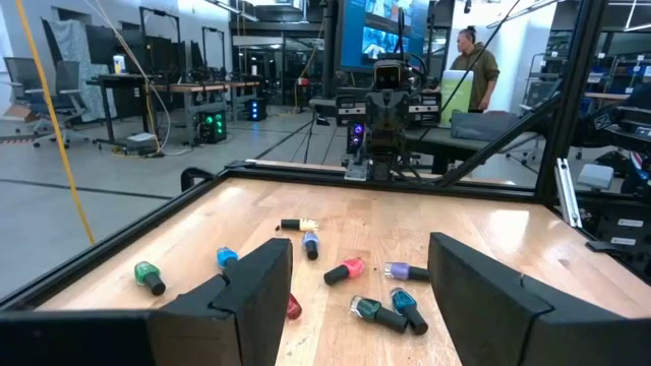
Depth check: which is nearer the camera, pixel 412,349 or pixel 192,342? Pixel 192,342
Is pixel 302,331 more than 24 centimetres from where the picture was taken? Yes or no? Yes
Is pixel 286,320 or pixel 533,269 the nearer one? Pixel 286,320
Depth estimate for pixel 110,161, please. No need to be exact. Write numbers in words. Three hundred eighty centimetres
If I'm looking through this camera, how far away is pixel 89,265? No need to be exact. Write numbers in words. Forty-one centimetres
